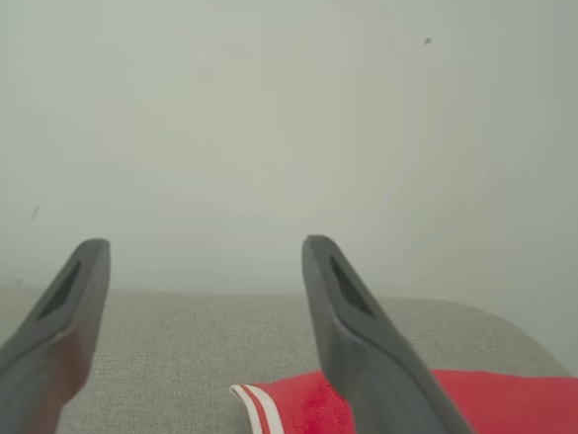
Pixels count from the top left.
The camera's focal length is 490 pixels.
Q1. Depth to point (74,67), please.
A1. approximately 41.6 centimetres

Q2. How far is point (231,152) away from point (369,377)?
A2. approximately 40.5 centimetres

Q3. How far away does point (231,152) sit from the point where this was shot?
A3. approximately 46.8 centimetres

Q4. How much distance separates the camera from point (455,423)?
A4. approximately 6.9 centimetres

